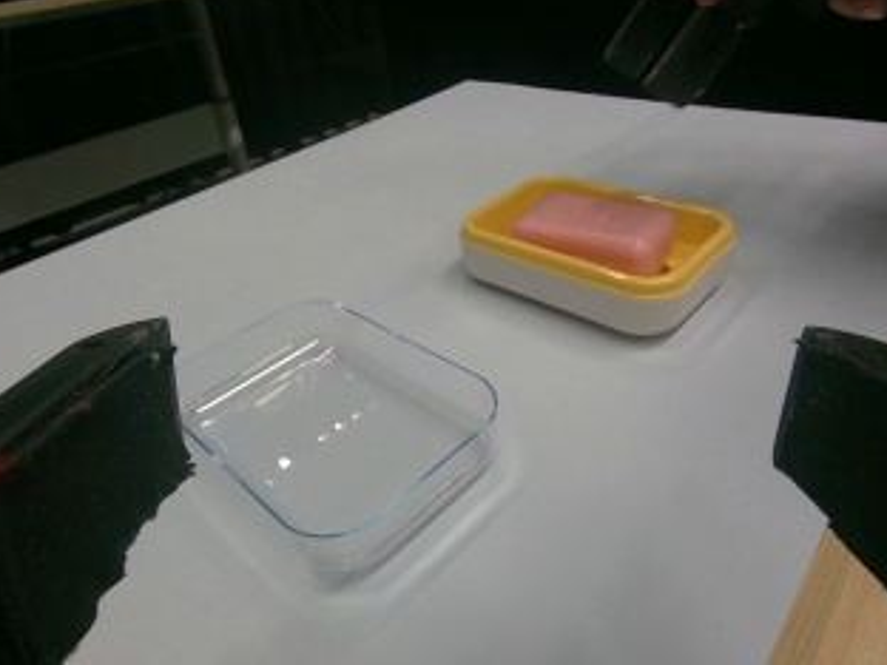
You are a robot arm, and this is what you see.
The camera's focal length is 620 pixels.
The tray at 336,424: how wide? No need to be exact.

11cm

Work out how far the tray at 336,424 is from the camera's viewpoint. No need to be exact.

28cm

